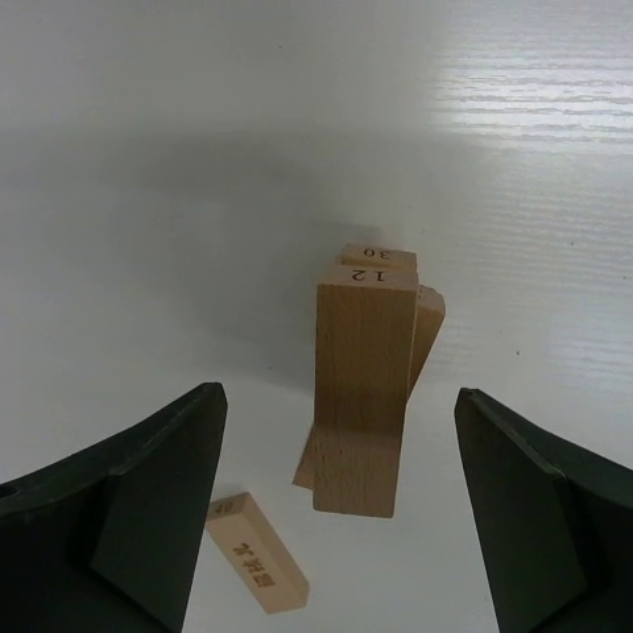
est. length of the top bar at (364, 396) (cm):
7.4
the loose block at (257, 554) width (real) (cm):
2.9
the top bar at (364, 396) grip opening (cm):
2.5
